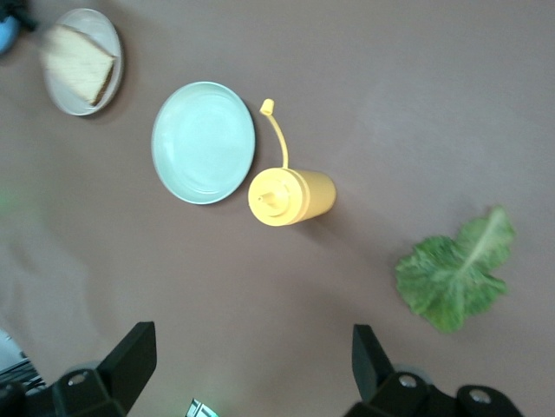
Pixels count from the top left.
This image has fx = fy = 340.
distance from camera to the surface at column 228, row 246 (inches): 22.3
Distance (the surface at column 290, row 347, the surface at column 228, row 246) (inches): 7.5
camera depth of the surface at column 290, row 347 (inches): 21.0
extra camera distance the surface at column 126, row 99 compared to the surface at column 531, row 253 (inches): 9.3
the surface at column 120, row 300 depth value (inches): 26.6
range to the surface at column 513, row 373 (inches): 16.3
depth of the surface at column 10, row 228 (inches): 31.6
